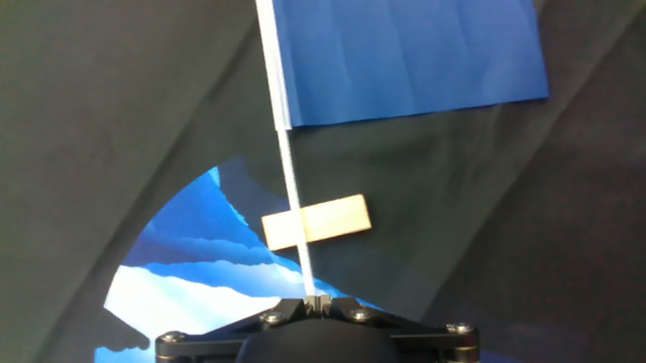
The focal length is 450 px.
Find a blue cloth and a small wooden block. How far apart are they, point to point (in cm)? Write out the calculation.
Blue cloth: at (389, 58), depth ≈ 34.4 cm
Small wooden block: at (335, 218), depth ≈ 32.8 cm
Offset across the image ≈ 12.6 cm
Depth offset = 34.4 - 32.8 = 1.6 cm
Total distance = √(offset across the image² + depth offset²) = √(12.6² + 1.6²) = 12.7 cm
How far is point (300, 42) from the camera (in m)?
0.344
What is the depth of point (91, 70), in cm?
34.4
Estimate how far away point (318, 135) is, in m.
0.342
